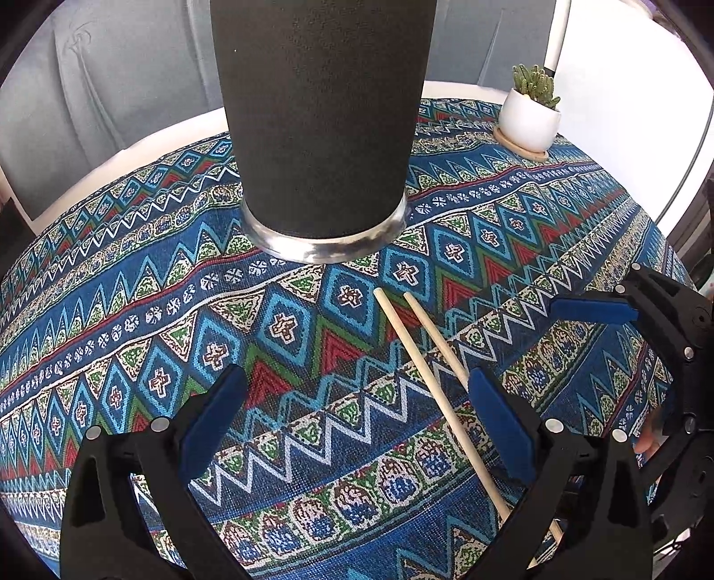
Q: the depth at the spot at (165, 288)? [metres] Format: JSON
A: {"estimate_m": 0.139}
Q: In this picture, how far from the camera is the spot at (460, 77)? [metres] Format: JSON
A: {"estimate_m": 0.412}
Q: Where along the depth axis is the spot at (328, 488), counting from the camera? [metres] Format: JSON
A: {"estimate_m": 0.091}
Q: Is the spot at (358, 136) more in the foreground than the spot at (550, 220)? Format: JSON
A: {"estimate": true}
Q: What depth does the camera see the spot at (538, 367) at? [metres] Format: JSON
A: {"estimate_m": 0.122}
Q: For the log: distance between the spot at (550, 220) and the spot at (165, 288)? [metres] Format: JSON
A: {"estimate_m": 0.297}
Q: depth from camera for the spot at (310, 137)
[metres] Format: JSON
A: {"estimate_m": 0.100}
